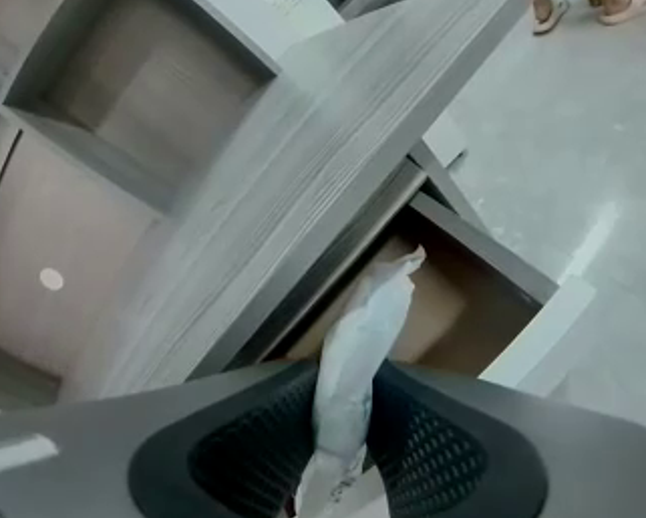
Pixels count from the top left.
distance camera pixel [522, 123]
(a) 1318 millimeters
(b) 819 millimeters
b
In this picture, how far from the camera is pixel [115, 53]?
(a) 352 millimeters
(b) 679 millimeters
a
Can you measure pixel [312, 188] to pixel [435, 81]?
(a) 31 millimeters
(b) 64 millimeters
b
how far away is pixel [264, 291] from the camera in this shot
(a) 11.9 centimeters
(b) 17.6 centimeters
a
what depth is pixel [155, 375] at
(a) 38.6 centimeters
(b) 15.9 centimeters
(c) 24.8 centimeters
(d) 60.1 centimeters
b
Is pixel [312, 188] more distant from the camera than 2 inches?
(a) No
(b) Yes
b
